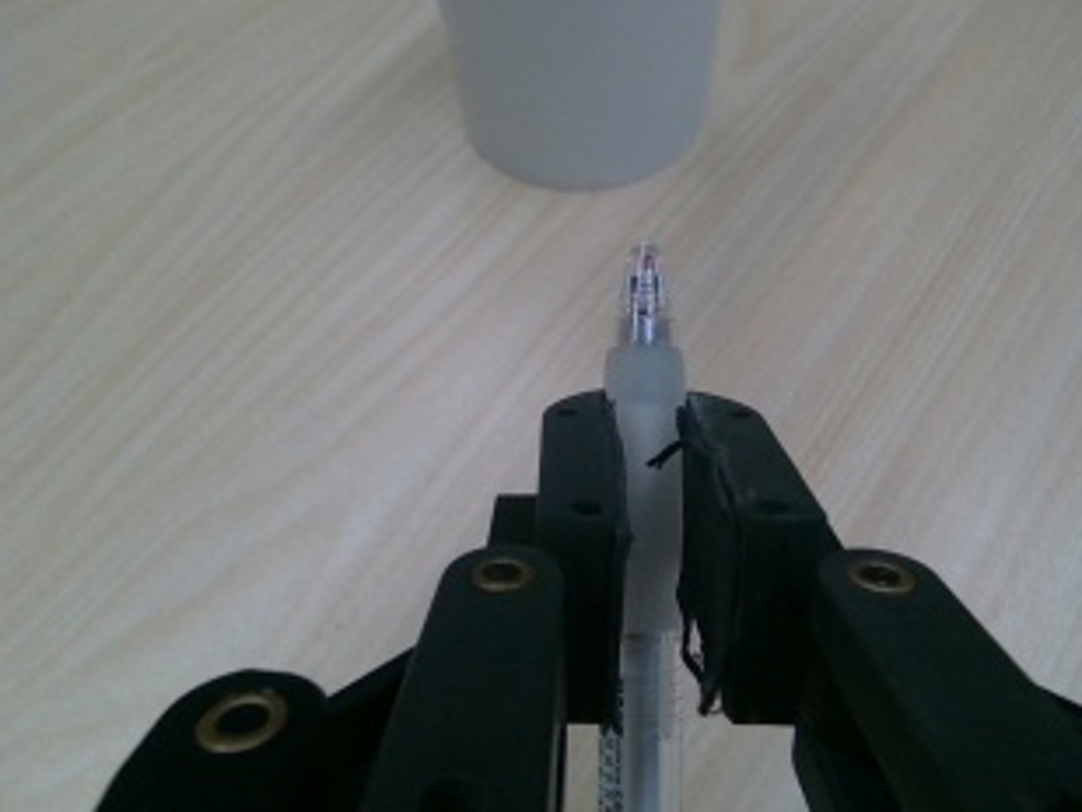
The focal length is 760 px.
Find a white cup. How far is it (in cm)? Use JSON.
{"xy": [583, 71], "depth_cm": 20.5}
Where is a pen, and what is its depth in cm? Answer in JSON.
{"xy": [646, 362], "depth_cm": 10.5}
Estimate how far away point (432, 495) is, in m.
0.194
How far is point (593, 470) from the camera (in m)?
0.088
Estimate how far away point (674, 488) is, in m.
0.101
